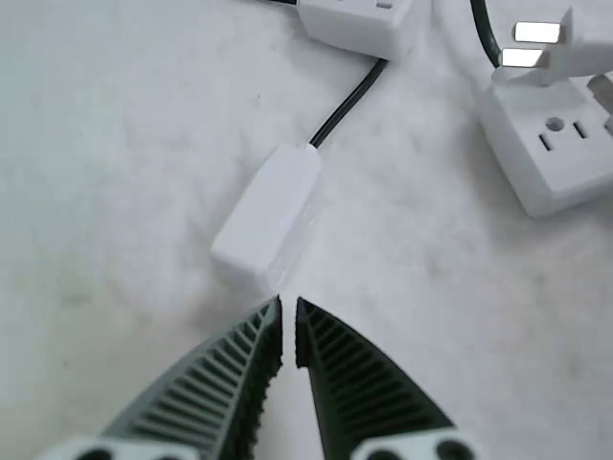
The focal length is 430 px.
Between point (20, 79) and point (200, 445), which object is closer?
point (200, 445)

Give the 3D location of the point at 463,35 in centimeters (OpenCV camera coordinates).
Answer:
(6.5, -8.0, 18.0)

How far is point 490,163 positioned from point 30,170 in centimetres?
19.2

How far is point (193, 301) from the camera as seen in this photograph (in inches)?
6.31

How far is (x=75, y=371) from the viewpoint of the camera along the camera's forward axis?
158 millimetres

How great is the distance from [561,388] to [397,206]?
3.05 inches

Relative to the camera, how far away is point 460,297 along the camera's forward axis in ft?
0.48

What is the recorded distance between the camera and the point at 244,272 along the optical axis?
13.2cm

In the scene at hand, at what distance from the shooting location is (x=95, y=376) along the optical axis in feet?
0.51

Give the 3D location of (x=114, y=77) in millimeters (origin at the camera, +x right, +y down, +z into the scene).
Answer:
(-89, -70, 201)

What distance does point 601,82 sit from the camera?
0.513 feet

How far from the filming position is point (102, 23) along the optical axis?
0.700 ft

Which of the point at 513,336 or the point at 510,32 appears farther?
the point at 510,32

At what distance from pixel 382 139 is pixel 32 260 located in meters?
0.15

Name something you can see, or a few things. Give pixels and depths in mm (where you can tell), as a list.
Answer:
- white outlet block (267, 218): 135 mm
- black cord (347, 100)

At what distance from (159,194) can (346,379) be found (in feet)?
0.39

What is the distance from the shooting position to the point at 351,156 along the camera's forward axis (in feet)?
0.56

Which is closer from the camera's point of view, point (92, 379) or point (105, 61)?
point (92, 379)
